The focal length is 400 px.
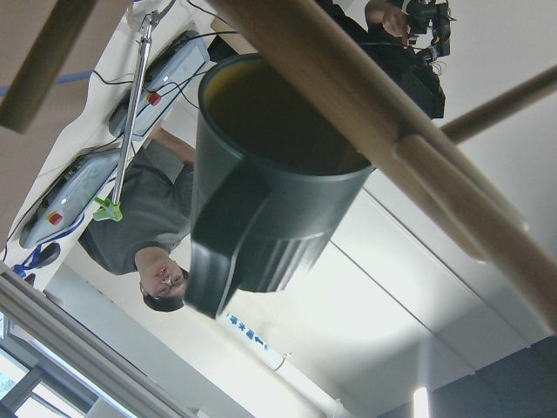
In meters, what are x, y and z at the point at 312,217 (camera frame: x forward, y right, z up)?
(0.166, 0.014, -0.002)

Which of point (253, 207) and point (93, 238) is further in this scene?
point (93, 238)

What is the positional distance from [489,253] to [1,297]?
0.70m

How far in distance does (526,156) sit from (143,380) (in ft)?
7.42

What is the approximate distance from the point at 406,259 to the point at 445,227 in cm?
258.5

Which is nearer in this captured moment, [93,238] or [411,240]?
[93,238]

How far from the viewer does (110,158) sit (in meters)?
1.00

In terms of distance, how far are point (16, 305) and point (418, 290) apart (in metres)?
2.49

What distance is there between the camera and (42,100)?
0.426ft

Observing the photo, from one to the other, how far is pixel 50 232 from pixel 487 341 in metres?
2.77

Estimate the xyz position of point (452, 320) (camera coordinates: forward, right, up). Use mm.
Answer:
(2738, 1171, -741)

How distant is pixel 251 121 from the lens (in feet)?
0.57

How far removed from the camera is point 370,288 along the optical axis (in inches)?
108.75

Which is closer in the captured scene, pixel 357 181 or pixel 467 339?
pixel 357 181

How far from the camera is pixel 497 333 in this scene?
271.2 cm

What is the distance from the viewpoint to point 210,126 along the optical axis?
0.499 ft

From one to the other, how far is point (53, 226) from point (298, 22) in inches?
41.97

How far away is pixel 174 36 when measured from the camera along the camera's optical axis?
852 millimetres

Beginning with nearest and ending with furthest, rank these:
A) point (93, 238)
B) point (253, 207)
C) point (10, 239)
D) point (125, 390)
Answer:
point (253, 207) → point (125, 390) → point (10, 239) → point (93, 238)

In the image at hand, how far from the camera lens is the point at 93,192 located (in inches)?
43.08

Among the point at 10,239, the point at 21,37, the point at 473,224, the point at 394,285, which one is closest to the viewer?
the point at 473,224

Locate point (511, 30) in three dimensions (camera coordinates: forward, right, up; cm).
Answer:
(193.1, 111.4, 86.5)

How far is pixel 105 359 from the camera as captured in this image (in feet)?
2.07
